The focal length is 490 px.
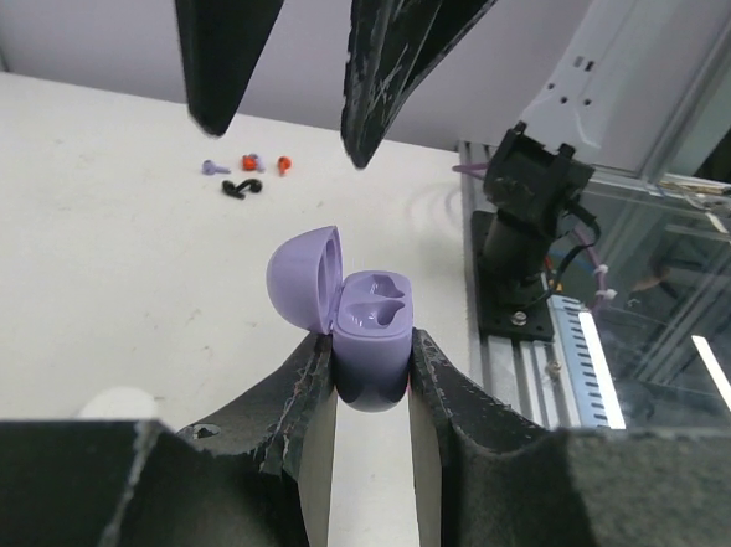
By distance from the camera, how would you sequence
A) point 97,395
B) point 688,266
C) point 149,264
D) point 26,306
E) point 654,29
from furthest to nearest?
point 688,266, point 149,264, point 26,306, point 654,29, point 97,395

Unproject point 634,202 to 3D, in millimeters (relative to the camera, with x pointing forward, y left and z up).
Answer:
(679, -381, 100)

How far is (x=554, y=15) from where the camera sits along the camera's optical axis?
64.1 centimetres

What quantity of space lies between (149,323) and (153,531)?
394mm

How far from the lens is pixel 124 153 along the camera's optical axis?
1.950 feet

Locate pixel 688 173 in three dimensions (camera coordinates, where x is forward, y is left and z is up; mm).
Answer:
(757, -511, 159)

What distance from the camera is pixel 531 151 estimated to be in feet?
1.345

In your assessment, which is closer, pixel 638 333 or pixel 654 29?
pixel 654 29

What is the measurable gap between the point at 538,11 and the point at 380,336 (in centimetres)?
67.5

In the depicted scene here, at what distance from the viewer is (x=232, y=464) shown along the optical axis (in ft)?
0.147

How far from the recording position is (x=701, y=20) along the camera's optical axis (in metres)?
0.610

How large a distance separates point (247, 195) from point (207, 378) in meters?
0.256

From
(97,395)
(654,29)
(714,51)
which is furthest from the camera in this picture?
(714,51)

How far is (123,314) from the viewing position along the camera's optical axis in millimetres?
400

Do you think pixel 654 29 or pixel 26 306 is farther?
pixel 26 306

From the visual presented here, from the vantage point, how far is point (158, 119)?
26.41 inches

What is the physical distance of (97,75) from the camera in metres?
0.751

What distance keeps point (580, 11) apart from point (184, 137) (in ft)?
1.792

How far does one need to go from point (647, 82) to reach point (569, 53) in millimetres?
369

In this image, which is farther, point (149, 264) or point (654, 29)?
point (149, 264)

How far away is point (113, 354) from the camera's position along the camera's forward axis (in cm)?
36.9

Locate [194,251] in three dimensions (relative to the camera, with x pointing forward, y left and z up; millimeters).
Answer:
(473, 165, 21)

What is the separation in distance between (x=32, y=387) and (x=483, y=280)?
1.267 feet
